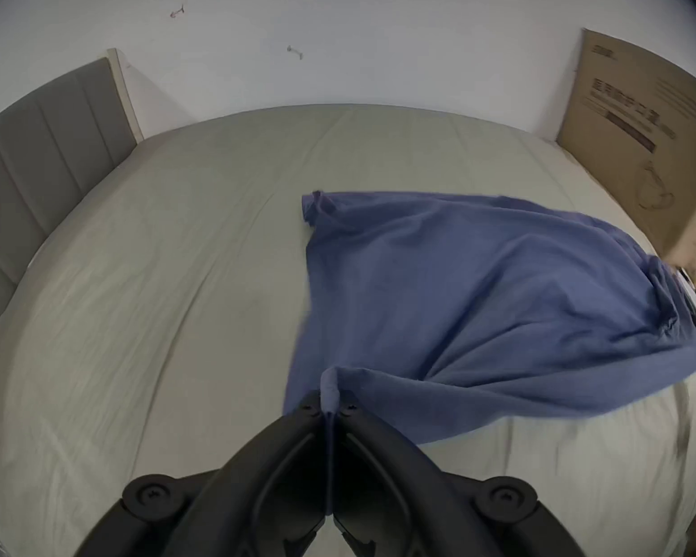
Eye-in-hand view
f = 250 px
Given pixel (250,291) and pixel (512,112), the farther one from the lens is pixel (512,112).
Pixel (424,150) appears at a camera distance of four hundred three millimetres.
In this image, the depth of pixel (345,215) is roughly two hundred fifty-five millimetres.
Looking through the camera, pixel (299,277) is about two hundred twenty-one millimetres away.
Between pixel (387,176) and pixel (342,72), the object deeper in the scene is pixel (342,72).
